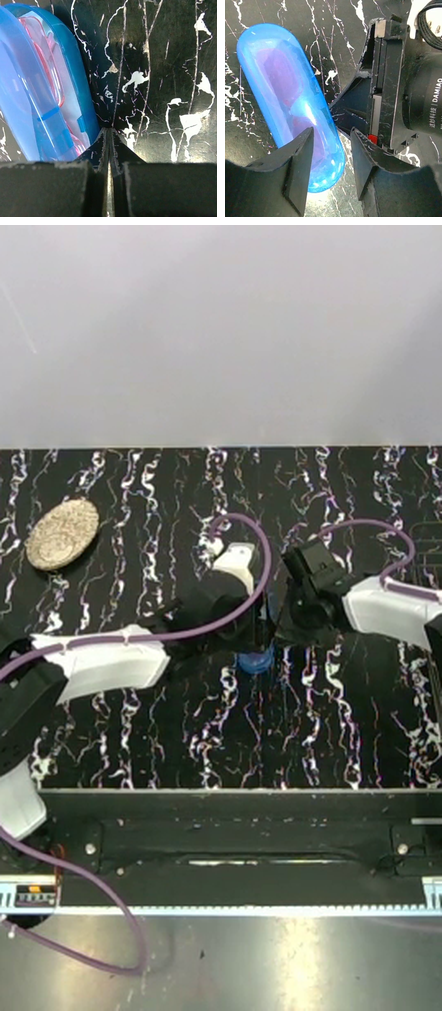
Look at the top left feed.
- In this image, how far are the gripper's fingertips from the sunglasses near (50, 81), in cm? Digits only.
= 6.7
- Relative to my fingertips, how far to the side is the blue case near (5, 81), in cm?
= 5.9 to the left
